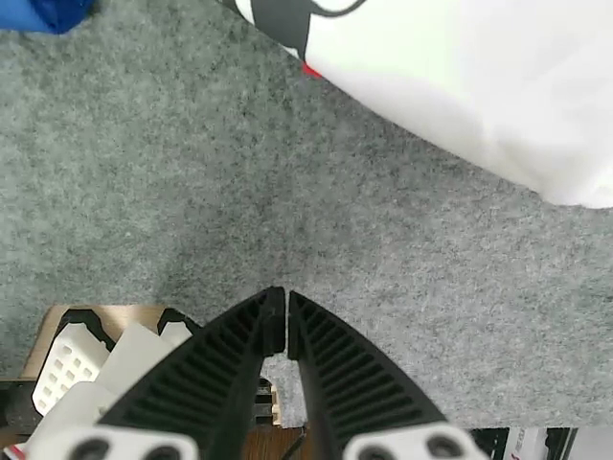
Prompt: Tell me the distance from the camera to pixel (x=147, y=185). Round it. Say it as you would aloud.
Response: Twenty-two centimetres.

Prompt: Tell me the distance from the camera to pixel (x=535, y=156). Round it. Say it as you would aloud.
Response: Twelve centimetres.

Prompt: Tell me the distance from the camera to pixel (x=493, y=410). Round it. Say it as you would aloud.
Response: Twenty-seven centimetres.

